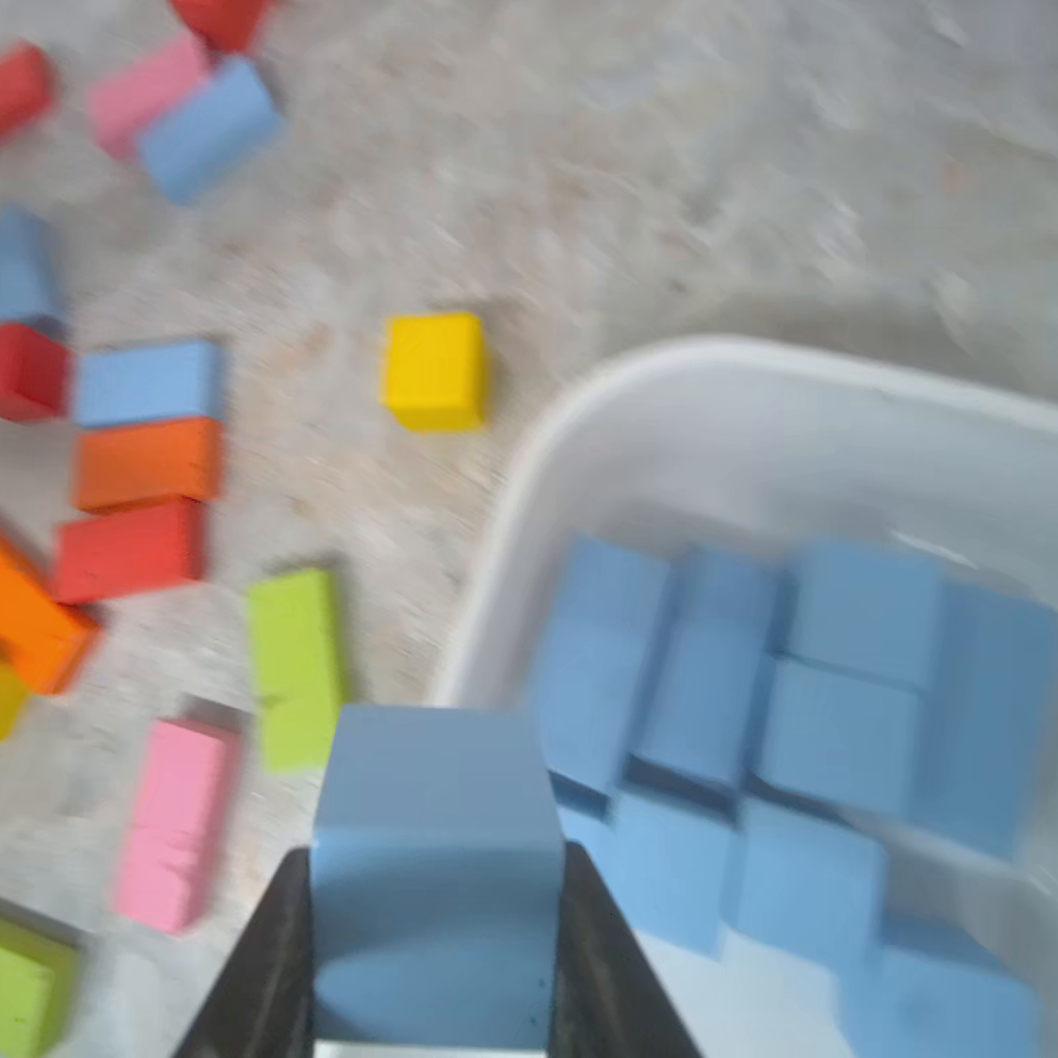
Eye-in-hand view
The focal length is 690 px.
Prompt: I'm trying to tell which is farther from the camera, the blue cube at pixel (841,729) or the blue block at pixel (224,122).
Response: blue block

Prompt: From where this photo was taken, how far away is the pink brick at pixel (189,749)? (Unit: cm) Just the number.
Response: 24.5

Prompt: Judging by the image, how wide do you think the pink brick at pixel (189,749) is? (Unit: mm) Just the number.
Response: 32

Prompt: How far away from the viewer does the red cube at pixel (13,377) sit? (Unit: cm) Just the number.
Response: 28.6

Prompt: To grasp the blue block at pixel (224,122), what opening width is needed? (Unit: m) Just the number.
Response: 0.035

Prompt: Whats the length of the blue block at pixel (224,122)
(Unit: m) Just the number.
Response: 0.064

